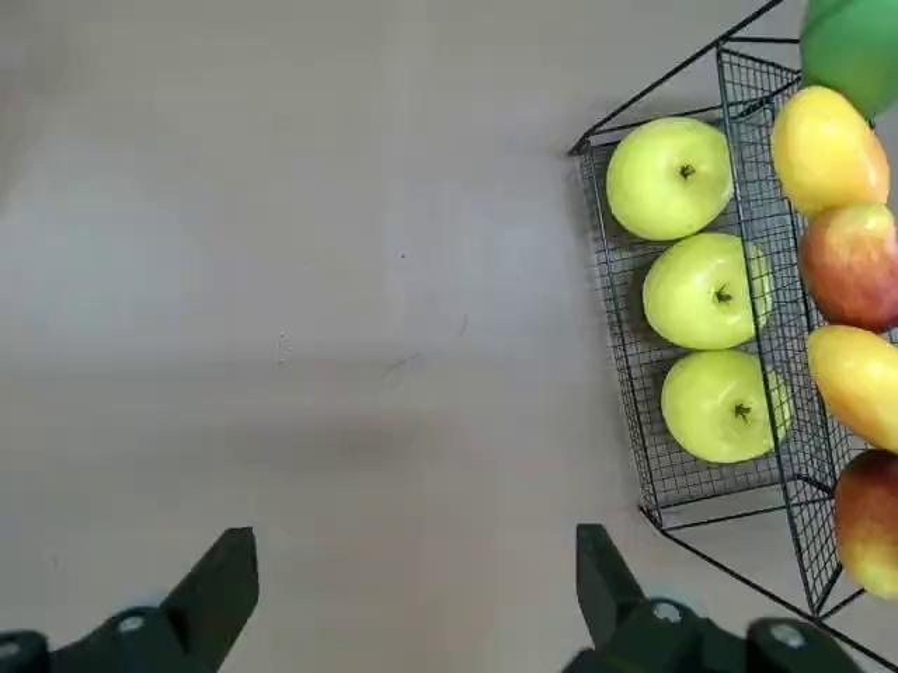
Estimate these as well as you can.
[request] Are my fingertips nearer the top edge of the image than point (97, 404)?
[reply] No.
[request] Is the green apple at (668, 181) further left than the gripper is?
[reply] No
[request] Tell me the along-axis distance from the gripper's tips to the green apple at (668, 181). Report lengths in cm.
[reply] It's 33.1 centimetres.
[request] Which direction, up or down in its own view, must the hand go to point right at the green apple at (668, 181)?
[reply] I'd say up.
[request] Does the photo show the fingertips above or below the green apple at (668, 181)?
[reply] The fingertips appear below the green apple at (668, 181) in the photo.
